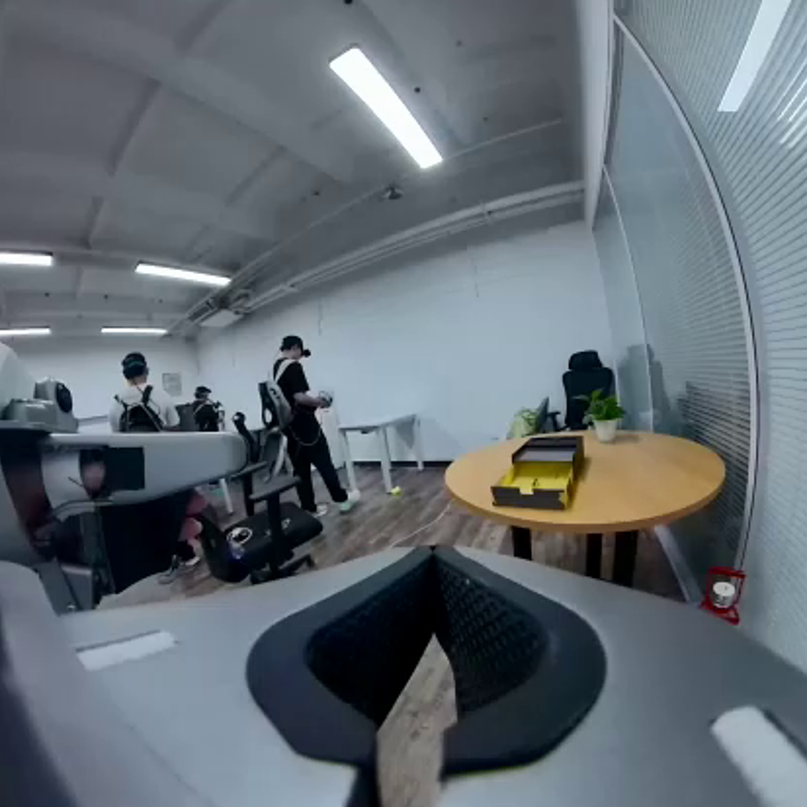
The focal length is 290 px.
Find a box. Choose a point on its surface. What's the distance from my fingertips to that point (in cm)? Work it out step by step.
Where the fingertips would meet: at (418, 532), depth ≈ 10.7 cm
Box: at (546, 469), depth ≈ 90.7 cm
Ahead = object depth - fingertip depth = 90.7 - 10.7 = 80.0 cm
Right of the fingertips ≈ 35.9 cm
Down from the fingertips ≈ 19.5 cm
Total distance = √(ahead² + right² + down²) = √(80.0² + 35.9² + 19.5²) = 89.8 cm
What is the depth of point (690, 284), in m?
0.910
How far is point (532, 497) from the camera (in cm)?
71.6
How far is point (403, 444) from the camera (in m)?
3.936
